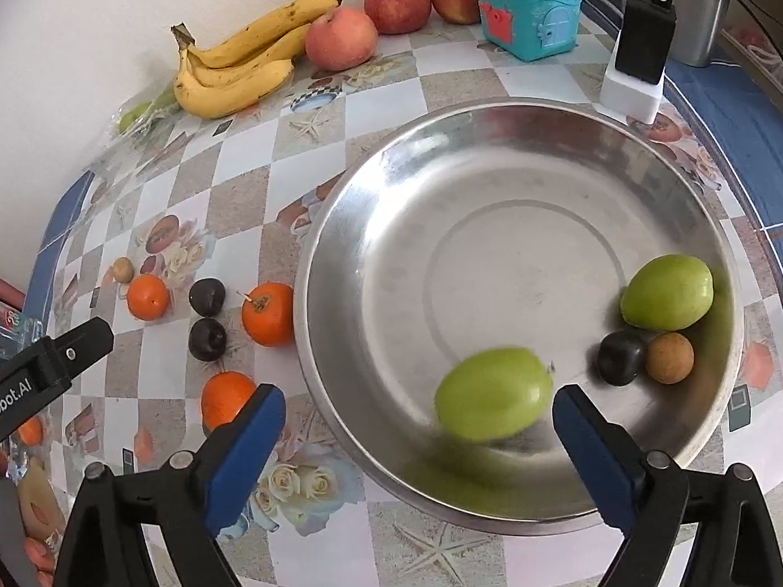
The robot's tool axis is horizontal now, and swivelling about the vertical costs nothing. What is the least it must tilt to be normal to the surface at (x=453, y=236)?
About 88°
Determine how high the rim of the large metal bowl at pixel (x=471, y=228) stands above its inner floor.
About 3.2 cm
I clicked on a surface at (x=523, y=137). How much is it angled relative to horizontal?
About 52°
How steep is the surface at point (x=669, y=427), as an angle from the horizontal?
About 61°
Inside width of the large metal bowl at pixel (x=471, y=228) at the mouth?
About 21.8 cm
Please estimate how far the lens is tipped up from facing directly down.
About 26°
